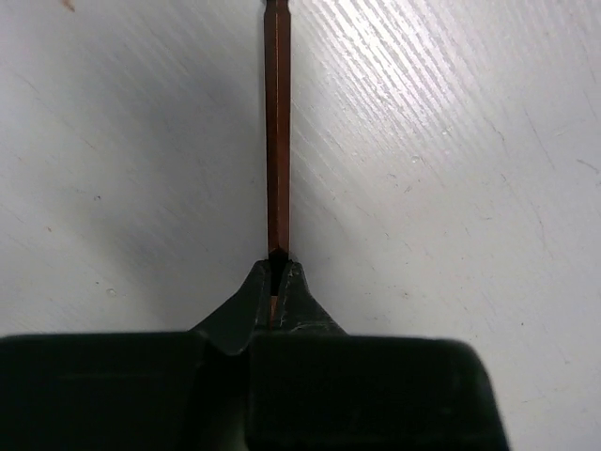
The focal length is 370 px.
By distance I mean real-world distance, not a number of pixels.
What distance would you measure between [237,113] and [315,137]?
0.091ft

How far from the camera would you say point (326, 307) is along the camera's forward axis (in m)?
0.16

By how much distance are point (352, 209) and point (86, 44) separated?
0.338 feet

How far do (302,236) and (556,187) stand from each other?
98 millimetres

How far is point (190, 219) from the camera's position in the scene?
14.0 centimetres

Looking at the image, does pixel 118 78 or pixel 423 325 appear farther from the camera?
pixel 423 325

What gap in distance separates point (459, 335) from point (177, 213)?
137 mm

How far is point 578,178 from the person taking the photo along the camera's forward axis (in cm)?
13.7

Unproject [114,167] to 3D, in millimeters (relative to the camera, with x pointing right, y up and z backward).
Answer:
(-63, 22, -130)

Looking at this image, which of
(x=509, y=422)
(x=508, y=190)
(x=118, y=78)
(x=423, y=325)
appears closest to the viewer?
(x=118, y=78)

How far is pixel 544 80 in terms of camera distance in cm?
12.1

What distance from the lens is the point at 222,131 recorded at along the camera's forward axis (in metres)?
0.12

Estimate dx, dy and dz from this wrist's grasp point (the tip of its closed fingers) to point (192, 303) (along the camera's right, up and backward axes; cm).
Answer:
(-3.8, -1.5, -0.7)

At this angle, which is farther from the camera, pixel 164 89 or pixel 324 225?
pixel 324 225

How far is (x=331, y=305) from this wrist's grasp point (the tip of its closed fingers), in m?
0.03

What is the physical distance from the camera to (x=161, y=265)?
14.8 cm

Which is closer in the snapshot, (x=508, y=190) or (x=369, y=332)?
(x=508, y=190)

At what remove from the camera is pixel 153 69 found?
0.12 meters

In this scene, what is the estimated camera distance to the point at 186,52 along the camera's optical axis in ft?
0.37

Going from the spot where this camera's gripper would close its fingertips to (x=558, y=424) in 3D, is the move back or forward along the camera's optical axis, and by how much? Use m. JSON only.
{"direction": "forward", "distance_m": 0.054}

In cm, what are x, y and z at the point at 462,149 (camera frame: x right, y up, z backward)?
(6.0, 2.8, -13.1)

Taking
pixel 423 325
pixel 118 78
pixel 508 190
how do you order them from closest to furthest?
pixel 118 78, pixel 508 190, pixel 423 325

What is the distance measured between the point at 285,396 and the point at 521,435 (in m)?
0.24

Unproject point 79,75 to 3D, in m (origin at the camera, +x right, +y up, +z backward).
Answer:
(-0.068, 0.049, -0.116)

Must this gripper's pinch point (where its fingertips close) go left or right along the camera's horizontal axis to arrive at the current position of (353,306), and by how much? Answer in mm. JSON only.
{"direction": "right", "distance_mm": 31}

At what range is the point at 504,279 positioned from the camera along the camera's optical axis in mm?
157

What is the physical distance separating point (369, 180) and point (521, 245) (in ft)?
0.23
